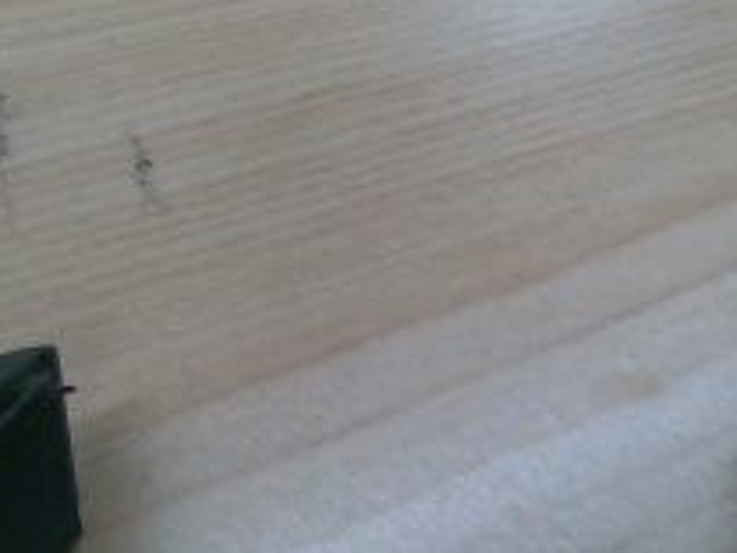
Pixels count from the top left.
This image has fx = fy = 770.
**Question:** Kindly provide the distance between the surface at [203, 260] and the surface at [650, 72]. Give it in cm. Format: JSON
**Answer:** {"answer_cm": 7.9}

**Question:** Quick one: depth of the surface at [597, 186]? Give it in cm. Format: JSON
**Answer:** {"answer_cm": 11.7}

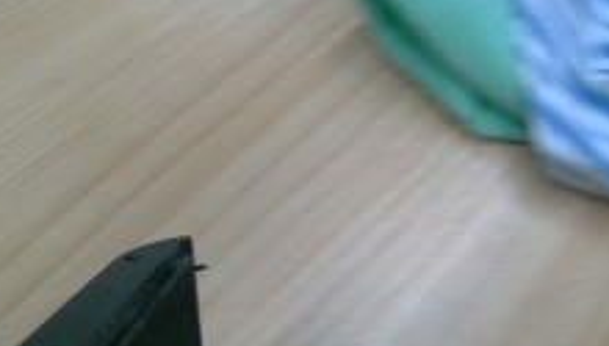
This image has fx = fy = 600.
**Question:** Kindly provide the distance between the surface at [29, 300] and the surface at [602, 316]. Give it in cm. Format: JSON
**Answer:** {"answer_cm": 13.0}

**Question:** Quick one: depth of the surface at [197, 208]? Give it in cm. Format: JSON
**Answer:** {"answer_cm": 14.9}

